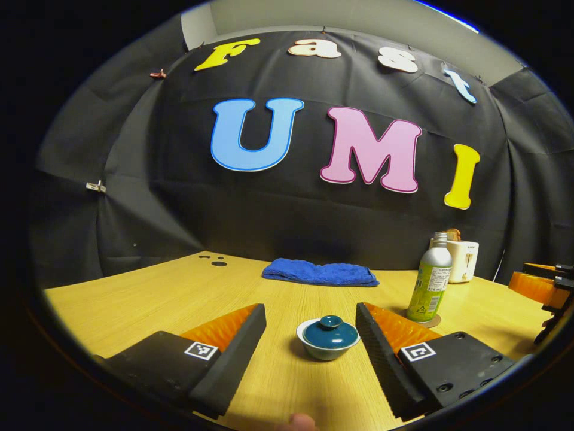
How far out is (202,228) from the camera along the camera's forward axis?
0.743 meters

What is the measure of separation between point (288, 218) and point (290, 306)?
387 millimetres

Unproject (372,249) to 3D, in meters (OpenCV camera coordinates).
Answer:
(0.313, 0.143, 0.659)

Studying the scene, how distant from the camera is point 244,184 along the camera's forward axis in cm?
68.6

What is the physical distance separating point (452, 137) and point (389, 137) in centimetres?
33.9

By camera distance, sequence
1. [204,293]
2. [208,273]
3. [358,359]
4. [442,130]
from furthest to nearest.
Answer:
[442,130]
[208,273]
[204,293]
[358,359]

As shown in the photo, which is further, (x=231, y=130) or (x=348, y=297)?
(x=231, y=130)

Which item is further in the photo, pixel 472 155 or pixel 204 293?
pixel 472 155

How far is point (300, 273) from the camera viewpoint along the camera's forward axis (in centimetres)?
55.5

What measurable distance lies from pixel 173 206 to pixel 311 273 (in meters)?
0.611

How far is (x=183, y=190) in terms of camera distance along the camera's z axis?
0.688 m

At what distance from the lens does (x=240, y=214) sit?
0.713 m

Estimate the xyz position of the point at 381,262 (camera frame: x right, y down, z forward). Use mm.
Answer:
(359, 206, 660)

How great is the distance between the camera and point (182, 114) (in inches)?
25.43

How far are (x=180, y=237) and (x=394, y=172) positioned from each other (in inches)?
35.53

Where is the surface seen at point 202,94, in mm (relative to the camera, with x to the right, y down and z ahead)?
(-407, -609, 640)

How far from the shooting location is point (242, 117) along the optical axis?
25.34 inches

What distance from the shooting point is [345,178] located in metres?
0.642

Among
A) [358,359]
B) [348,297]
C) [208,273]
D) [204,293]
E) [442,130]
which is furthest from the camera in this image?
[442,130]

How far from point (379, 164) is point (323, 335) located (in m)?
0.647

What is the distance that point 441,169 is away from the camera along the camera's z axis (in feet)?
1.897

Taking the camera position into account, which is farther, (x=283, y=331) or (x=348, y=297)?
(x=348, y=297)

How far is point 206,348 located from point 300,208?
0.627 meters
